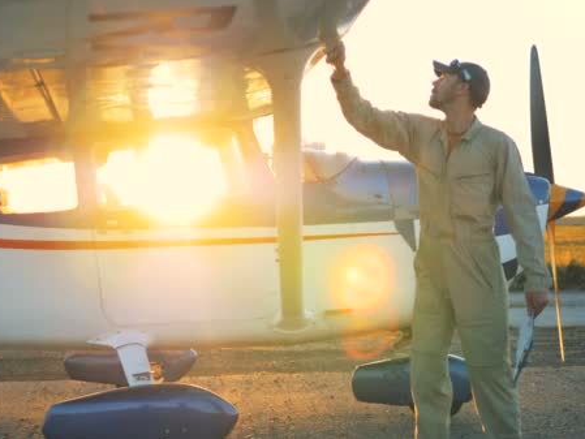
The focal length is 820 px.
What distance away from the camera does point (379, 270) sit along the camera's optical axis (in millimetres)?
5468

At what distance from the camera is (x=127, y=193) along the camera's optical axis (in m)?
5.42

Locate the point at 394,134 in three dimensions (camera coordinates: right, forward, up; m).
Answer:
(0.50, 4.12, 0.42)

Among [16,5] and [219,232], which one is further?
[219,232]

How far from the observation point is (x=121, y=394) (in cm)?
498

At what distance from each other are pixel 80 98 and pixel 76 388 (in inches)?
134

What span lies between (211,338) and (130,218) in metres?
0.94

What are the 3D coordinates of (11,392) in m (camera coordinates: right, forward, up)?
(-2.51, 7.22, -1.55)

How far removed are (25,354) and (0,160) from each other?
16.2ft

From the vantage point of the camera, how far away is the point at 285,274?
497 centimetres

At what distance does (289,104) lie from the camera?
4.86m

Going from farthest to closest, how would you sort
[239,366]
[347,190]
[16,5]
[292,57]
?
1. [239,366]
2. [347,190]
3. [292,57]
4. [16,5]

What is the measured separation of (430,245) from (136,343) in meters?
2.19

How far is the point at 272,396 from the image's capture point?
688cm

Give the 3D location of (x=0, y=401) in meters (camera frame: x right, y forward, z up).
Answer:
(-2.48, 6.87, -1.55)

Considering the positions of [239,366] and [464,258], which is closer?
[464,258]

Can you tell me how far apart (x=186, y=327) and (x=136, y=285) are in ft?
1.40

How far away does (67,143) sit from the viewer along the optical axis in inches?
216

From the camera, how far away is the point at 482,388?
3.96 m

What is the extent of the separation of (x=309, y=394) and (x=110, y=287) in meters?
2.41

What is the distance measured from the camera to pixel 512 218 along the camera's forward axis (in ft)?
13.0

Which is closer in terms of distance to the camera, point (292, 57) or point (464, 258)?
point (464, 258)

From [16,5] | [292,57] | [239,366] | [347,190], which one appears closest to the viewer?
[16,5]
